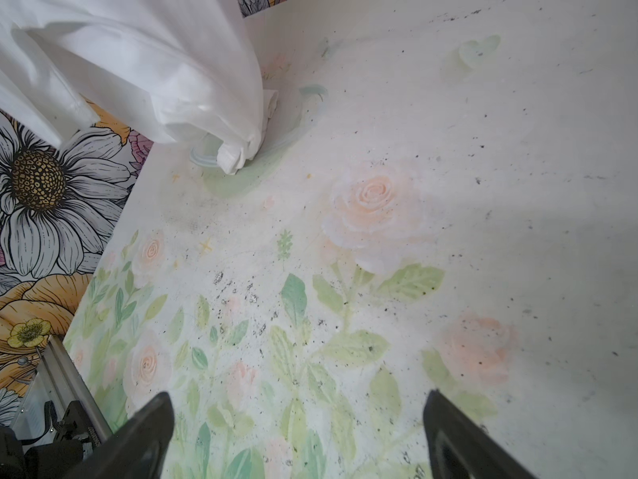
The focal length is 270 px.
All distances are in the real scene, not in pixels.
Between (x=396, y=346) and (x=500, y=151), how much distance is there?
0.172 meters

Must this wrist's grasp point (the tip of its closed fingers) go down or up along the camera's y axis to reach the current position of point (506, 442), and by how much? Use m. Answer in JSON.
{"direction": "down", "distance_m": 0.066}

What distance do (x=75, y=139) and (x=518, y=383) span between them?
0.754 m

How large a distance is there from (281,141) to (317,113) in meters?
0.058

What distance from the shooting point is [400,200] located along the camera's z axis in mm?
261

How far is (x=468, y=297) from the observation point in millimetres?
210

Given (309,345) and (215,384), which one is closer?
(309,345)

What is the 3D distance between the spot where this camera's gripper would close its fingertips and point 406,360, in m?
0.149

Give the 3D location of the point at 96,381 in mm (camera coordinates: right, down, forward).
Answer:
(-364, 217, 402)

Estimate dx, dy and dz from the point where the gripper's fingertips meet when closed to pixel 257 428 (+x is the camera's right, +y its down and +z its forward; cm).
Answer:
(-5.3, 11.9, 16.1)

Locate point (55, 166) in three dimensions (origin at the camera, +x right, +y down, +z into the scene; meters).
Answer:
(-0.515, -0.134, 0.489)

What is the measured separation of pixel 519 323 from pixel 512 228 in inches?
2.55

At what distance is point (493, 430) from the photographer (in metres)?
0.179

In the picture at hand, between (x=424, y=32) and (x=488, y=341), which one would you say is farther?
(x=424, y=32)

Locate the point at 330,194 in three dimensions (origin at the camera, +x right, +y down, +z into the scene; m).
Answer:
(0.011, -0.046, 0.301)

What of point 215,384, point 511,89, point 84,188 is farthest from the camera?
point 84,188

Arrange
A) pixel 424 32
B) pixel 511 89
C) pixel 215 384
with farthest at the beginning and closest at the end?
pixel 424 32 > pixel 215 384 > pixel 511 89

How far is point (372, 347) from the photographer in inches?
9.02

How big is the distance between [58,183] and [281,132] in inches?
18.93

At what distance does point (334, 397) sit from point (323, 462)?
0.157 feet

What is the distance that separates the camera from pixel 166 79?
255mm

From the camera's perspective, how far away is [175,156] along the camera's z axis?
1.656 ft

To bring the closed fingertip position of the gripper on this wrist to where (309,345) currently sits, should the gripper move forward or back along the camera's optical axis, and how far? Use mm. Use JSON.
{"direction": "forward", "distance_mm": 163}

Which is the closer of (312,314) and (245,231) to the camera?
(312,314)

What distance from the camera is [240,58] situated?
0.964ft

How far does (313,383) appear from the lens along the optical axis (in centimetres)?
24.2

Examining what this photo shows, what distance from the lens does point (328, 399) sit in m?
0.231
